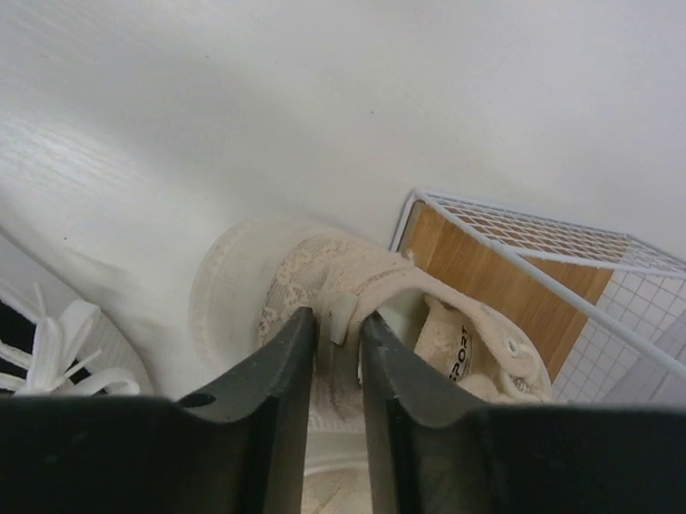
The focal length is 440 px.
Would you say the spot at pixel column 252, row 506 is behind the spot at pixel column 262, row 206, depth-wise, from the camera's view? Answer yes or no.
no
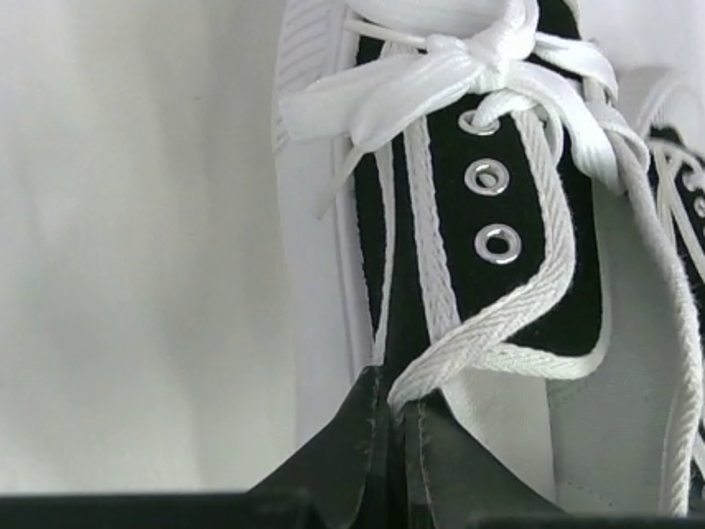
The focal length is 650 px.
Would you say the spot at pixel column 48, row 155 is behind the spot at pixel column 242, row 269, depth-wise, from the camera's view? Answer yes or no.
no
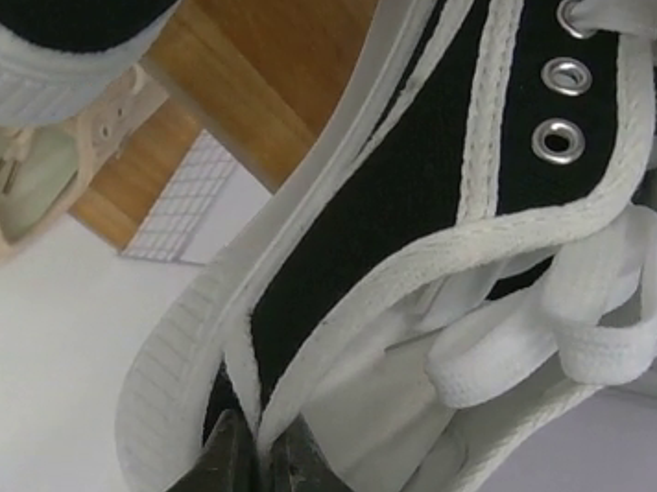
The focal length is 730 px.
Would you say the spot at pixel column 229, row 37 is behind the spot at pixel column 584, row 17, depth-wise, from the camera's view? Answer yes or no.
yes
